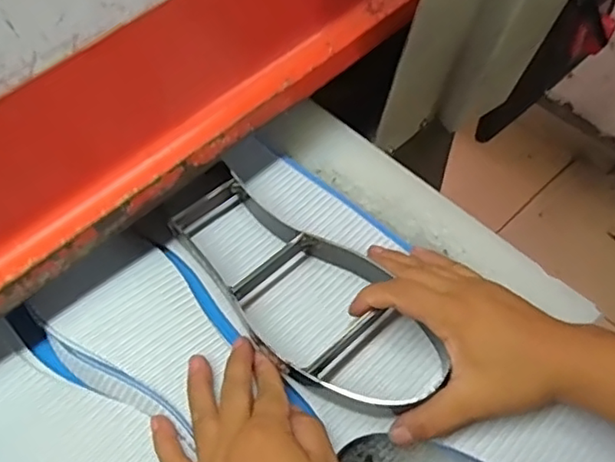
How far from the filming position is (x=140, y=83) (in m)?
0.498

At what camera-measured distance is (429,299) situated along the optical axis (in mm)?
385

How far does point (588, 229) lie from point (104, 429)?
1618mm

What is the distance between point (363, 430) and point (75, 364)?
0.671ft

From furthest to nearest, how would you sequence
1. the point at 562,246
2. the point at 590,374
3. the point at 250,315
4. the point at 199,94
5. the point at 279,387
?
the point at 562,246
the point at 199,94
the point at 250,315
the point at 279,387
the point at 590,374

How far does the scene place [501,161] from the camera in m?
1.786

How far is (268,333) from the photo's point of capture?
0.444 metres

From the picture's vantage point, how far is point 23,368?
424 mm

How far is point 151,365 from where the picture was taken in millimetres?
424

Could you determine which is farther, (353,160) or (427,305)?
(353,160)

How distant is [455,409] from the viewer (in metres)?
0.372

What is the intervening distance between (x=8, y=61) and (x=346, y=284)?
10.53 inches

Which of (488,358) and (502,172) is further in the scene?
(502,172)

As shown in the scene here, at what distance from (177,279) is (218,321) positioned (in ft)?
0.152

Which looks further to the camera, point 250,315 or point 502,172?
point 502,172

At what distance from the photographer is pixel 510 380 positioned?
0.365 meters

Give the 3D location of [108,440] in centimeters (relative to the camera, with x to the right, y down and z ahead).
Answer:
(-13.0, 13.7, 39.5)

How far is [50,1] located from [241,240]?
0.742 feet

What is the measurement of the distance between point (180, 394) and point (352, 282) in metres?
0.148

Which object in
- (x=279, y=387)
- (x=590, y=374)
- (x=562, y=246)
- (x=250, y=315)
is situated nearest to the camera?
(x=590, y=374)

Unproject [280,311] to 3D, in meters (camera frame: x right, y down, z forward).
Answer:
(-0.021, 0.060, 0.454)

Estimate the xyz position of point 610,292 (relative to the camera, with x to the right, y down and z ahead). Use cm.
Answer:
(82.7, 16.6, 164.3)

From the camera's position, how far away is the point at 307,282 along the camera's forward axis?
1.518ft
